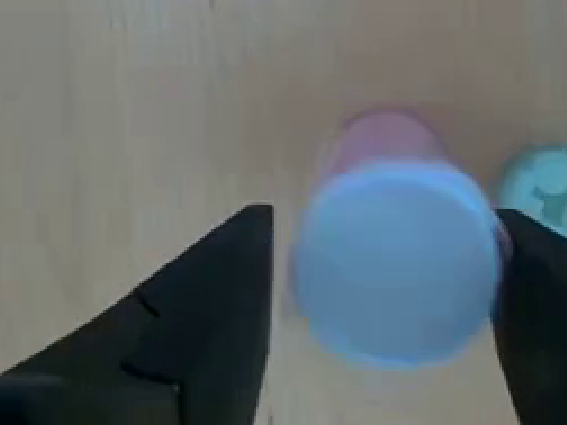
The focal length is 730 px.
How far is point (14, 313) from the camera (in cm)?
16.4
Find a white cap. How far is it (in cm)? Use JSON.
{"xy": [397, 246], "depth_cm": 9.0}
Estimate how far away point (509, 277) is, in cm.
9.3
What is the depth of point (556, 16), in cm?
14.4
